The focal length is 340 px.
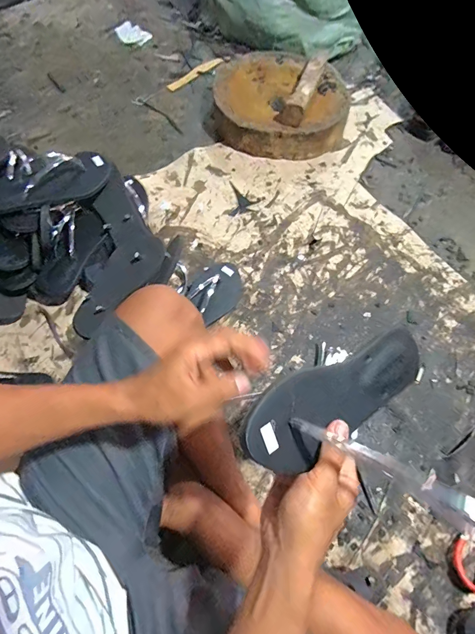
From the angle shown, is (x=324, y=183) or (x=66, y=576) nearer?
(x=66, y=576)

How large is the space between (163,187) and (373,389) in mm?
699

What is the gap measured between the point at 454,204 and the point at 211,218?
60.2cm

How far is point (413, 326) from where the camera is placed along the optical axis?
2.312 ft

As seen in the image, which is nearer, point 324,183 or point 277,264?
point 277,264

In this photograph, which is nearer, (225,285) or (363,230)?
(225,285)

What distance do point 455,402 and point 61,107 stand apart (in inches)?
48.60

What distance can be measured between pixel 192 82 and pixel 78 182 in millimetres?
608

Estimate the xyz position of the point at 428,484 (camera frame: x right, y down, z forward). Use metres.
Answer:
(0.330, 0.287, 0.586)

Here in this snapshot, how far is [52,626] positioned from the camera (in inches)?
9.71

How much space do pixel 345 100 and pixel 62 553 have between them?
1062 mm

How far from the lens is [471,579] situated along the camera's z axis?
1.700 feet

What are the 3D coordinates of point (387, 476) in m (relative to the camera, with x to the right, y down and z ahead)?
(0.259, 0.275, 0.589)

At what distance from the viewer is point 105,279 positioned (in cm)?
66.8

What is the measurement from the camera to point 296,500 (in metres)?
0.298

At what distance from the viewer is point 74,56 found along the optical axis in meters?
1.074

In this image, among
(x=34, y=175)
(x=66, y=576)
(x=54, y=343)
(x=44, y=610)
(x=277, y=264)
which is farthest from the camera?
(x=277, y=264)

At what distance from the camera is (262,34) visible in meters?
1.103

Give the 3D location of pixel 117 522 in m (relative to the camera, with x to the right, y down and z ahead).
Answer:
(-0.148, 0.254, 0.421)

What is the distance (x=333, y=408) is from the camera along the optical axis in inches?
13.55

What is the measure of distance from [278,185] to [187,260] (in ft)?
1.017

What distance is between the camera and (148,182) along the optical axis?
840mm

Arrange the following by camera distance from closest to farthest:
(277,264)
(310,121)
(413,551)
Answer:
1. (413,551)
2. (277,264)
3. (310,121)
